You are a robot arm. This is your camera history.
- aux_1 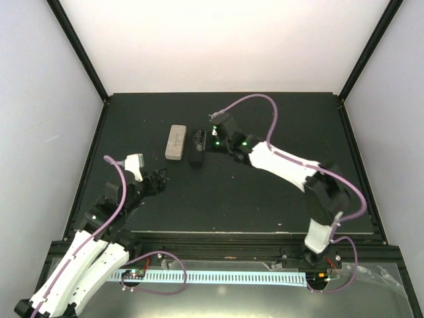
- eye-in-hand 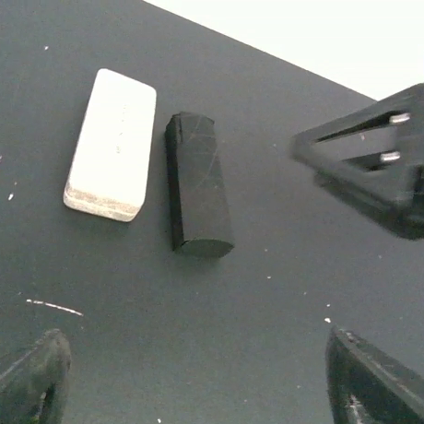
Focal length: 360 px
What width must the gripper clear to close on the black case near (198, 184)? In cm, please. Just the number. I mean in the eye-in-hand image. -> 5.6
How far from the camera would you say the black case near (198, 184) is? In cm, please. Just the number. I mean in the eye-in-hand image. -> 36.1
